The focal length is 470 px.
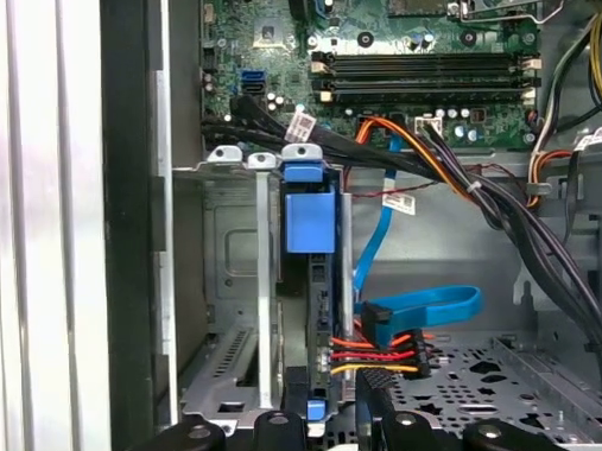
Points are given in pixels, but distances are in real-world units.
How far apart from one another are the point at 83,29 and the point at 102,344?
0.252 m

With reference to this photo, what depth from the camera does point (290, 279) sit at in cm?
21.5

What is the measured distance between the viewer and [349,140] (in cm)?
27.7

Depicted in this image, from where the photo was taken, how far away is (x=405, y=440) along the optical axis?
0.108 metres

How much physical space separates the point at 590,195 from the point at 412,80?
0.457ft

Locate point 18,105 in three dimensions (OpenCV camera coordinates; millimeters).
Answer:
(-226, -97, 372)

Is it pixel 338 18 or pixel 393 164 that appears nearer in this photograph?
pixel 393 164

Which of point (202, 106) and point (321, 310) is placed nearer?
point (321, 310)

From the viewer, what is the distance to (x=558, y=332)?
32.3cm

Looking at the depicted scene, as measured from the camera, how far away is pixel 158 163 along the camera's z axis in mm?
198

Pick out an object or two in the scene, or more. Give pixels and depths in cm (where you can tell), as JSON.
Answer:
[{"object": "disk", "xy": [310, 224], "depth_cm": 20.9}, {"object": "blue data cable", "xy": [418, 307]}]

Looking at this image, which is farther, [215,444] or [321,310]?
[321,310]

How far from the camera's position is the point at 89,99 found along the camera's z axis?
369mm

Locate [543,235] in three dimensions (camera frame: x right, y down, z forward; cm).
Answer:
(13.9, 0.6, 26.9)

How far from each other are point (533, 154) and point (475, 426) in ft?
0.883

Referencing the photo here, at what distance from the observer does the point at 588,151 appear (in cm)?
27.4

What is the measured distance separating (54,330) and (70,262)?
57 mm

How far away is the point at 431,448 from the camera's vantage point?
0.341ft
